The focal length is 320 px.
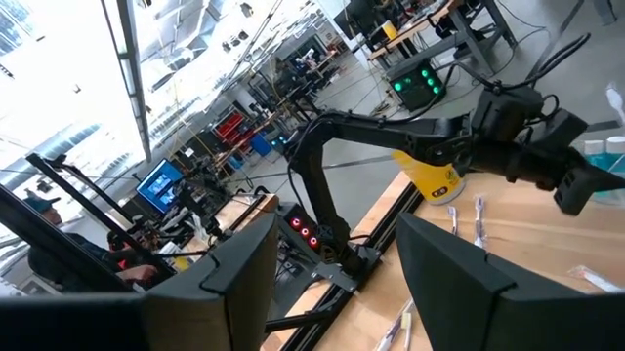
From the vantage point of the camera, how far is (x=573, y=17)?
289.1 centimetres

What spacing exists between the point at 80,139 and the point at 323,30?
419.7 cm

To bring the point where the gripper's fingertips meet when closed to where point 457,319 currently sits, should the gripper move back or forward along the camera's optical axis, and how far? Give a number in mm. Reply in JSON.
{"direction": "back", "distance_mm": 37}

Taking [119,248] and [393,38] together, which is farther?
[393,38]

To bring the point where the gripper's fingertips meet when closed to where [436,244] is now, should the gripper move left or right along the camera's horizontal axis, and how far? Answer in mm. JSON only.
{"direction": "right", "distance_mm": 21}

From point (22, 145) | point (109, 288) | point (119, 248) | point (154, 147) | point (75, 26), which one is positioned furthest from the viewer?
point (154, 147)

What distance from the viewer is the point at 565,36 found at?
2717 millimetres

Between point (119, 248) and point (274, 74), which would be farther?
point (274, 74)

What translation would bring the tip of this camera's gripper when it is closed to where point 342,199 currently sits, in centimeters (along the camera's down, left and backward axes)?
(26.7, -32.8, -329.2)

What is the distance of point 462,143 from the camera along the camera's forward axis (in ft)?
1.605

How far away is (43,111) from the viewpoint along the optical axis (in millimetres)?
3805

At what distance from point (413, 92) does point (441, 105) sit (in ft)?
1.314

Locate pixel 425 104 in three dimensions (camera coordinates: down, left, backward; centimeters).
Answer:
(-78.8, -132.7, -366.2)

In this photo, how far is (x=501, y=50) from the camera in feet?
11.071

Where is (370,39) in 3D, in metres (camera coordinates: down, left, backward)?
(-1.602, -0.720, -3.795)

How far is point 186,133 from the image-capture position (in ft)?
17.118

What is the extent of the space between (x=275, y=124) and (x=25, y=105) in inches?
132.37

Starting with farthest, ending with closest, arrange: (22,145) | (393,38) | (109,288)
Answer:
(22,145), (393,38), (109,288)

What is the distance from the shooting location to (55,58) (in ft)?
10.218

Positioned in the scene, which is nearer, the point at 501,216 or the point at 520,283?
the point at 520,283

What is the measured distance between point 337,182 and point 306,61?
8.863 ft

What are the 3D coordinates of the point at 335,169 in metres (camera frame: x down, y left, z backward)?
(-0.049, -0.335, -4.299)

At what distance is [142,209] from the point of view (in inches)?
135.95

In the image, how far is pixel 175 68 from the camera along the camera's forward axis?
506.1cm

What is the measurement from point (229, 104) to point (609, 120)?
15.846ft

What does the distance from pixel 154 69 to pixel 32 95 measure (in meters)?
1.814

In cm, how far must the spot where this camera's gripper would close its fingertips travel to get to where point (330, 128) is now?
48.2
